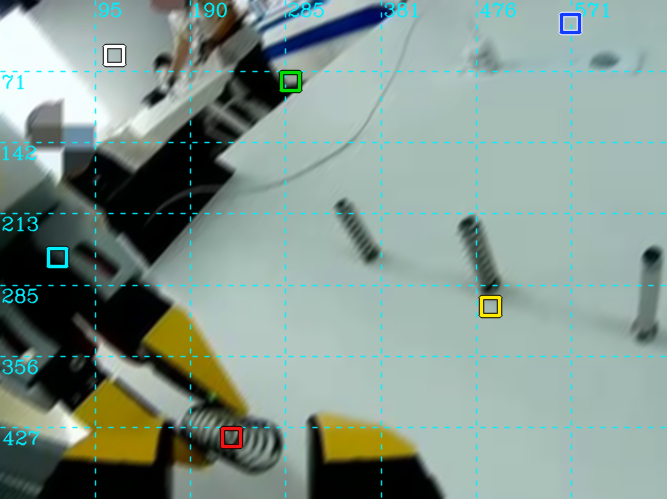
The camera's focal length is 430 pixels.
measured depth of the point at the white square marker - 152.1 inches
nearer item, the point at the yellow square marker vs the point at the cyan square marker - the point at the cyan square marker
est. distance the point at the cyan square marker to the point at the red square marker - 4.3 inches
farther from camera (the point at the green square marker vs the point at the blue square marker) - the point at the green square marker
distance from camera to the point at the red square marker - 4.5 inches
